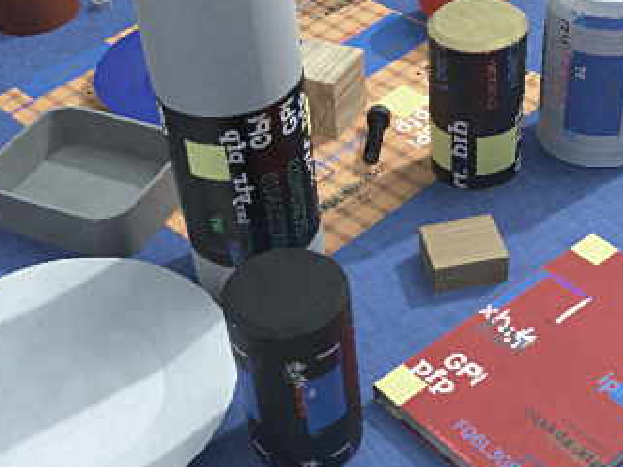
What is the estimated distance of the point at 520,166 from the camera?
785mm

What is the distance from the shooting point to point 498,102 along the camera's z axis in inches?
28.51

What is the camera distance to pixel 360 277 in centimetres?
72.1

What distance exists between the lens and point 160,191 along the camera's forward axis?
30.24 inches

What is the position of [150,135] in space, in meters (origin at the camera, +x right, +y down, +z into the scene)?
(-0.119, -0.072, 0.816)

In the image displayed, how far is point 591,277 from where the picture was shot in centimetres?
68.0

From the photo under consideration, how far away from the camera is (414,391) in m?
0.623

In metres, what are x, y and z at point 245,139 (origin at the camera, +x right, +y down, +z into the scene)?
(-0.037, -0.053, 0.614)

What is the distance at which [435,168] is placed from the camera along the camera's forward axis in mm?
782

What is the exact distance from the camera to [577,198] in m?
0.761

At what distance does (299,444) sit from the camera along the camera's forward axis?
57.8cm

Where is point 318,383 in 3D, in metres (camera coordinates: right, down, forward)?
(0.004, 0.077, 0.549)
